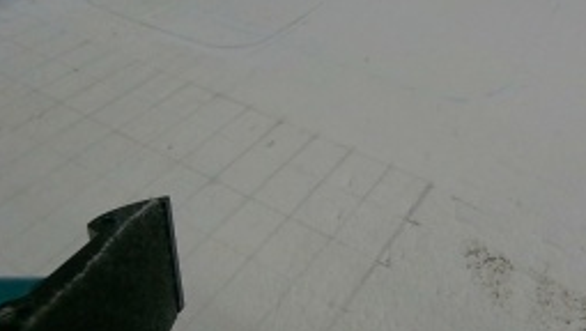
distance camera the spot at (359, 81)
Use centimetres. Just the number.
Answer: 26.3
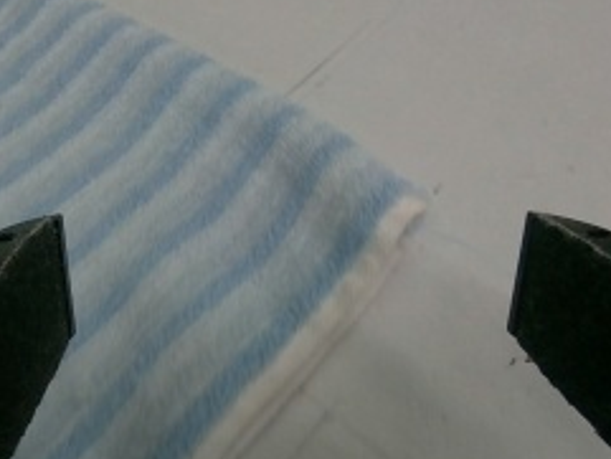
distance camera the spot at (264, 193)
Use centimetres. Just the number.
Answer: 16.3
